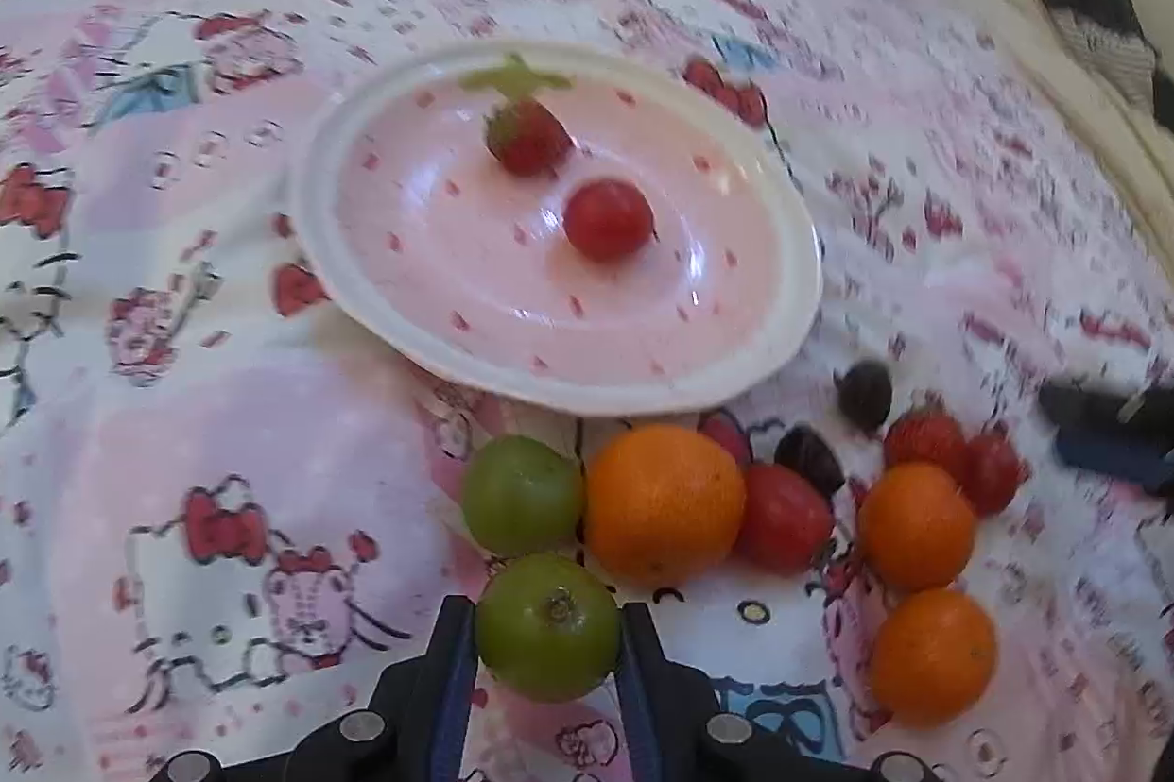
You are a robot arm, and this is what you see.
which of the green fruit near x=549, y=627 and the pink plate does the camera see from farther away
pink plate
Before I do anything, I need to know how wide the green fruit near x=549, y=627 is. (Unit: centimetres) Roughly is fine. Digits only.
3
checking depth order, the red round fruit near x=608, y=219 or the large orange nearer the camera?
large orange
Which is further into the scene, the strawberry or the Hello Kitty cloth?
strawberry
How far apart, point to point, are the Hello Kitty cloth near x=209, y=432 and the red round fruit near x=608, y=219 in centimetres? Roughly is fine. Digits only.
14
